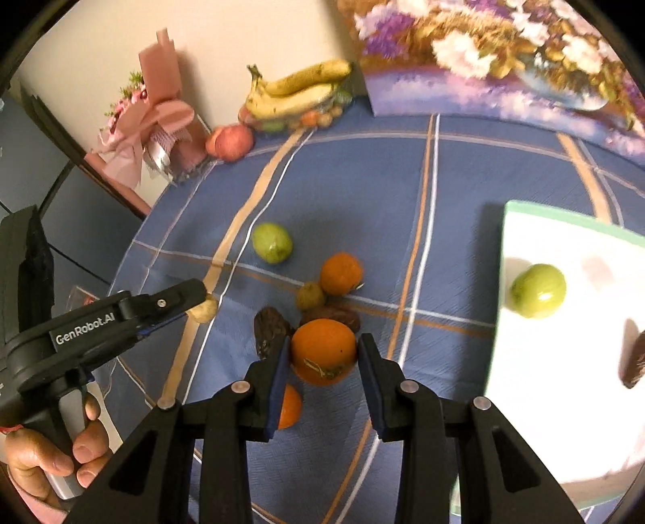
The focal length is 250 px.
The camera sees the point at <307, 261> at a depth of 23.9 centimeters.
The direct distance between the point at <195, 152> and the point at <320, 385> works out to 54.4 centimeters.
As for the point at <438, 188> and the point at <192, 251>, the farther away is the point at <192, 251>.
The distance between the lens and the point at <195, 152> is 44.6 centimeters.
From where the picture was taken, the point at <440, 176> is about 22.0 centimeters away.
The point at <320, 385> lies at roughly 11.4 centimeters from the camera.
A string stretched from the point at <519, 370> to the point at <192, 251> would measure 40.6 centimeters.
The point at <519, 370> appears at a camera distance of 12.3 centimeters.
